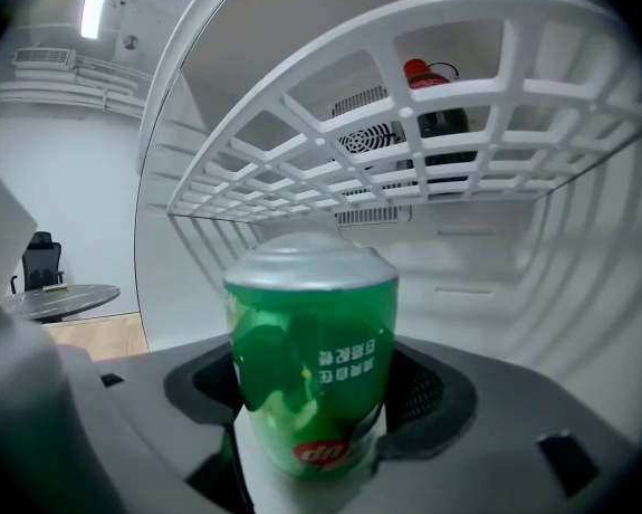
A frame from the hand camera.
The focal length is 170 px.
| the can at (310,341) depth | 5.3 centimetres |
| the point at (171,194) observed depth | 16.4 centimetres |
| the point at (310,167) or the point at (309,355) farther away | The point at (310,167) |
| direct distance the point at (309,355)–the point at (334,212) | 18.2 centimetres |
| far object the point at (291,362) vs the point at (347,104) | The point at (347,104) |
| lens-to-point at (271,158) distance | 7.8 centimetres |
